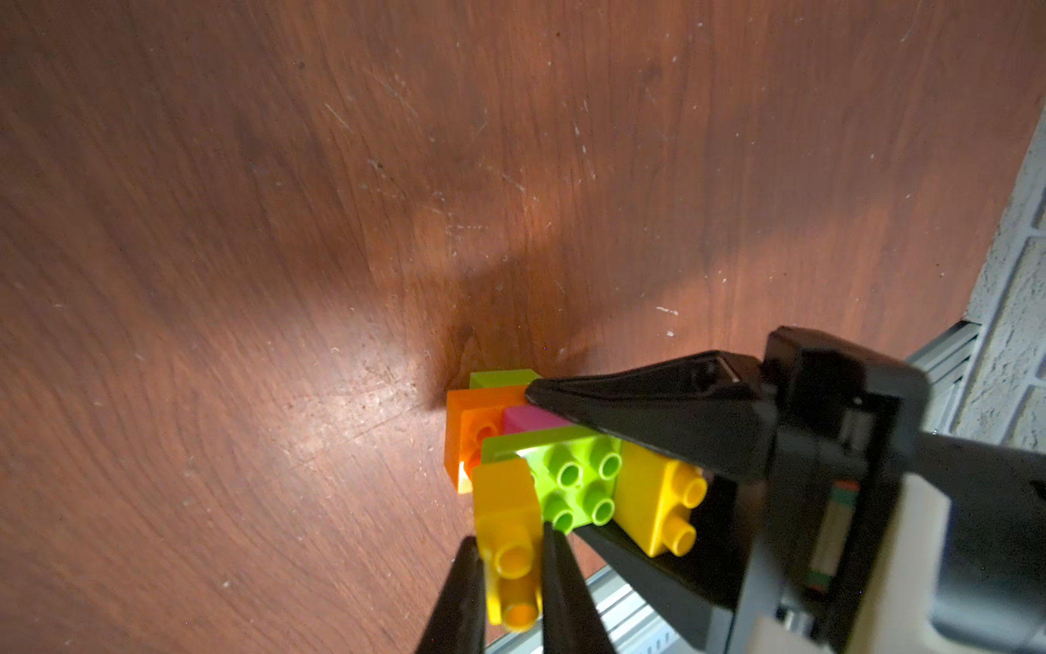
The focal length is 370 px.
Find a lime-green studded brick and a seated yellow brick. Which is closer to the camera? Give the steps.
Lime-green studded brick: pixel (499, 377), depth ≈ 16.4 cm
Seated yellow brick: pixel (662, 486), depth ≈ 12.4 cm
Compare the depths: 12.4 < 16.4
Closer to the camera: seated yellow brick
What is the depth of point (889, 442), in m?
0.100
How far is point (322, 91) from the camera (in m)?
0.115
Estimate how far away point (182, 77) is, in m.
0.103
